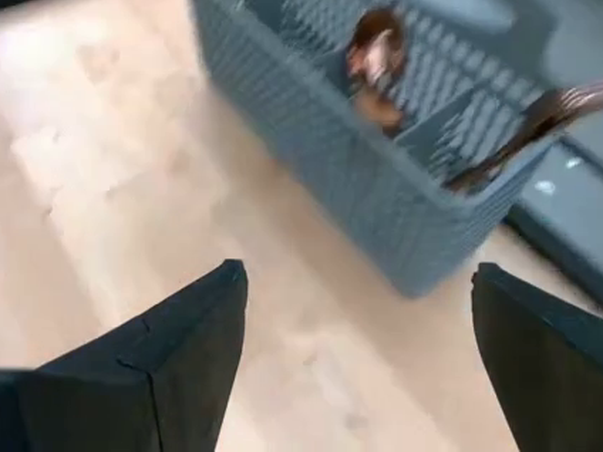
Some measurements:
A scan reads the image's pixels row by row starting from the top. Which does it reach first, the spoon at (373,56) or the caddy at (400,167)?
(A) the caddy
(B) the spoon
(B)
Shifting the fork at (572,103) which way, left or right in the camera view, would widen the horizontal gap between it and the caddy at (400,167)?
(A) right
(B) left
(A)
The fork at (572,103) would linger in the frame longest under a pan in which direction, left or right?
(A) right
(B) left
(A)
